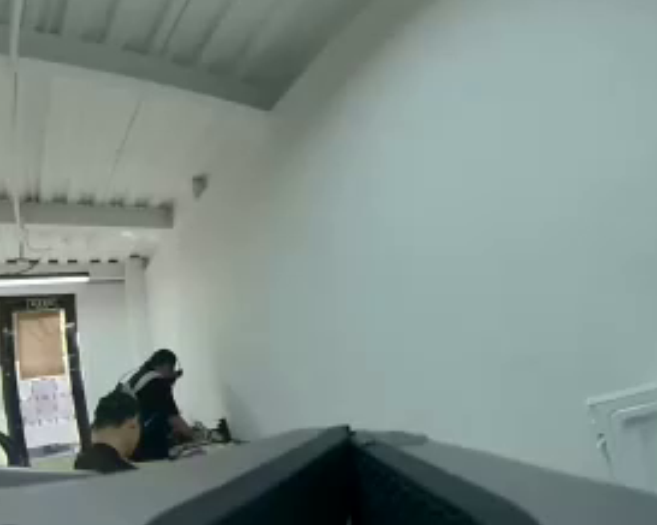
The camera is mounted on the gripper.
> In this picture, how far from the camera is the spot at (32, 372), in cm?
330.3 centimetres
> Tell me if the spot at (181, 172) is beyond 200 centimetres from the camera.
yes
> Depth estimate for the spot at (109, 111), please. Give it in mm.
2101 millimetres
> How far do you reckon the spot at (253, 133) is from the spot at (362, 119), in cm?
100.2 centimetres
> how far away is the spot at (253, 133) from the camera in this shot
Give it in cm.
231.6 centimetres
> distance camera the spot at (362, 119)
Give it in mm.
1581 millimetres
